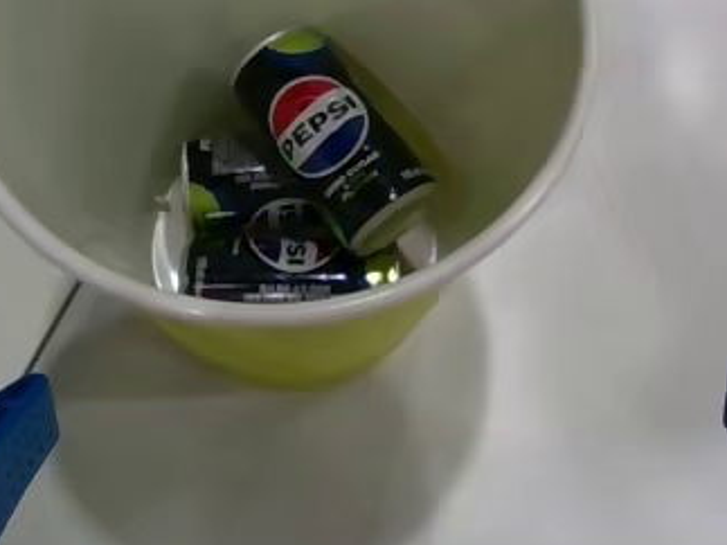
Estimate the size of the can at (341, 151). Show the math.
Real size ≈ 11.2 cm
Opposite edges: (260, 46), (404, 231)
Apparent size = √((404 − 260)² + (231 − 46)²) = 234 px
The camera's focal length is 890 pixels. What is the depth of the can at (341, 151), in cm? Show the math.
Distance from the camera = focal length × real size ÷ apparent size = 890 × 11.2 ÷ 234 = 42.6 cm
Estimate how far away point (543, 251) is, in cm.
49.5
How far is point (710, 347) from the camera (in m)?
0.476
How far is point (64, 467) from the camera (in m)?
0.429
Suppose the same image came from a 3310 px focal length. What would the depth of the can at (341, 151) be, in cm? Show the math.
Distance from the camera = focal length × real size ÷ apparent size = 3310 × 11.2 ÷ 234 = 158.4 cm
